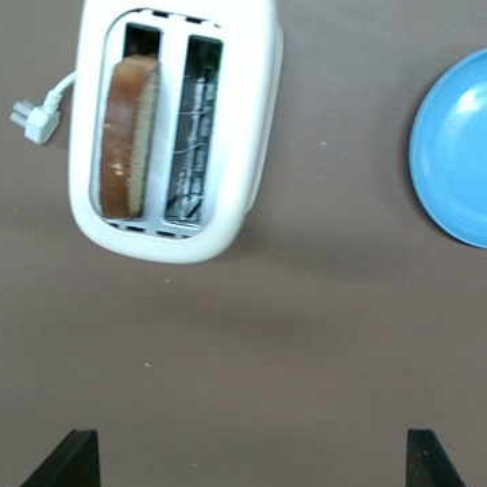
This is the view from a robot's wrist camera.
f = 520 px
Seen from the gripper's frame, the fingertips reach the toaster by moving 6.3 cm to the left, 17.6 cm up and 20.2 cm forward.
